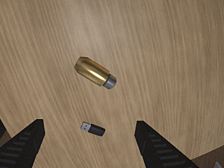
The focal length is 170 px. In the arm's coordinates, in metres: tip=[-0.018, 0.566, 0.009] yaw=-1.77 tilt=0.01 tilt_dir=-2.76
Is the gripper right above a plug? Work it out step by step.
Plug: pixel (94, 72)
Spot straight below the gripper: (90, 80)
Error right in the image ≈ 0.005 m
Error up in the image ≈ 0.016 m
Image right, in the arm's axes = (cos(yaw), sin(yaw)) = (cos(-1.77), sin(-1.77)) = (-0.198, -0.980)
Image up, in the arm's axes = (-sin(yaw), cos(yaw)) = (0.980, -0.198)
Move = error right * image right + error up * image up = 0.005 * (-0.198, -0.980) + 0.016 * (0.980, -0.198) = (0.015, -0.008) m
Target = tip + move = (-0.018, 0.566) + (0.015, -0.008) = (-0.003, 0.558) m
Length of the move = sqrt(0.015^2 + (-0.008)^2) = 0.017 m
Lined up (within 0.02 m)? 0.017 < 0.02, so yes
